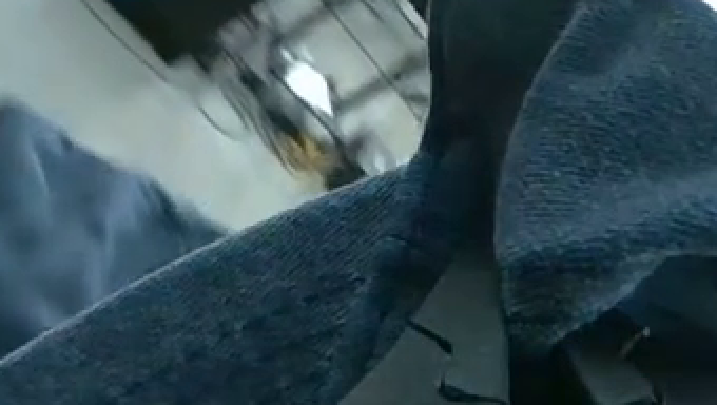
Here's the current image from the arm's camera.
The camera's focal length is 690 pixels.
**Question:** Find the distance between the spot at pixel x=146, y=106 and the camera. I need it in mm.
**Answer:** It's 1827 mm away.

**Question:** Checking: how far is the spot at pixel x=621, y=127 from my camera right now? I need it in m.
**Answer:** It's about 0.085 m away.

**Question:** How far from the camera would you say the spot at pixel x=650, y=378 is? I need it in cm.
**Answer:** It's 6.3 cm away.

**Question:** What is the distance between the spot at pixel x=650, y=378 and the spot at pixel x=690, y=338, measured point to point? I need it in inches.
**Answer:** 1.2 in or so.

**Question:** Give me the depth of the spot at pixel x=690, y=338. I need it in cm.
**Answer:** Its depth is about 8.7 cm.

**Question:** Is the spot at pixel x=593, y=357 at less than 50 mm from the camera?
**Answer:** no

